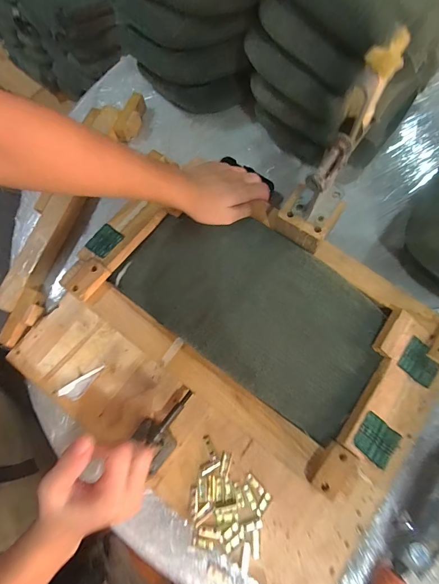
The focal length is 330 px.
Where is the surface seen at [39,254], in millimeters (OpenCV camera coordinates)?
(-290, -61, 523)

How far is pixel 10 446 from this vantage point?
20.15 inches

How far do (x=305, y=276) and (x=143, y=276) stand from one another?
23.1 centimetres

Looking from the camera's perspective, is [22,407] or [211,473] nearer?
[211,473]

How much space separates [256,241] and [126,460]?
317mm

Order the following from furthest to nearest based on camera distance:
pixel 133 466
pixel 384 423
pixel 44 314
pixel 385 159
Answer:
pixel 385 159, pixel 44 314, pixel 384 423, pixel 133 466

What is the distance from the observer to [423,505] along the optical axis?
0.414 m

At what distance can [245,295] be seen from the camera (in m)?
0.451

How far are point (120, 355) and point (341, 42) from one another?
1.632ft

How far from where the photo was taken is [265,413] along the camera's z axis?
417 millimetres

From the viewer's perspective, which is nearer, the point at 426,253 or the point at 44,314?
the point at 426,253

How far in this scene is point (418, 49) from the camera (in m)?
0.354

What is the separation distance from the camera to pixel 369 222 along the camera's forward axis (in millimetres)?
554

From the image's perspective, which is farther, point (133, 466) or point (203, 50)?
point (203, 50)

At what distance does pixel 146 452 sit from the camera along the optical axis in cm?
32.7

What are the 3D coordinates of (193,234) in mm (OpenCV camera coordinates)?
(-38, -85, 482)

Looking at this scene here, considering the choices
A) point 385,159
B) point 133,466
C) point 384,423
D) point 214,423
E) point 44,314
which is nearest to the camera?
point 133,466

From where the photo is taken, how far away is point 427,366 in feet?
1.388

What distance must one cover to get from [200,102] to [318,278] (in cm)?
42.3

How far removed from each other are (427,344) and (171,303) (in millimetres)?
348

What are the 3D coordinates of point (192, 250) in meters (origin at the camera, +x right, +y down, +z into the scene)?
(-0.040, -0.061, 0.478)

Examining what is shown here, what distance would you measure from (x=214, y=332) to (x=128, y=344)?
14.5 cm

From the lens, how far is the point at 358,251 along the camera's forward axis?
534mm
